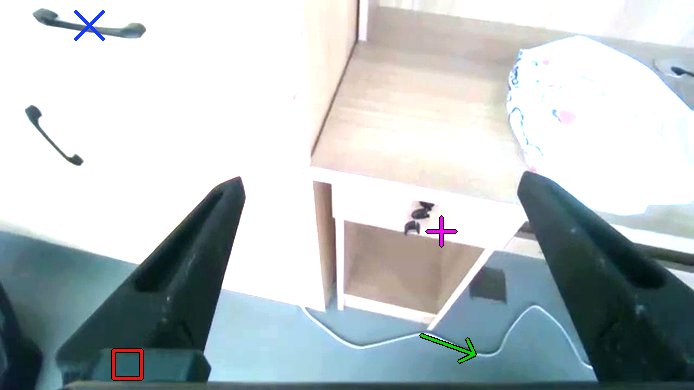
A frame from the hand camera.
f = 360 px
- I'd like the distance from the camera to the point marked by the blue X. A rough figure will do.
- about 39cm
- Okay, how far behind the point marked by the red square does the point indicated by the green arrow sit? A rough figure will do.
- about 98cm
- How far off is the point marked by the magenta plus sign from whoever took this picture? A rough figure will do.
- about 58cm
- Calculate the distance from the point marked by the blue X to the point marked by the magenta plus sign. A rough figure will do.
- about 54cm
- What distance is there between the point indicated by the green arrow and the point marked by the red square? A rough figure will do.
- about 114cm
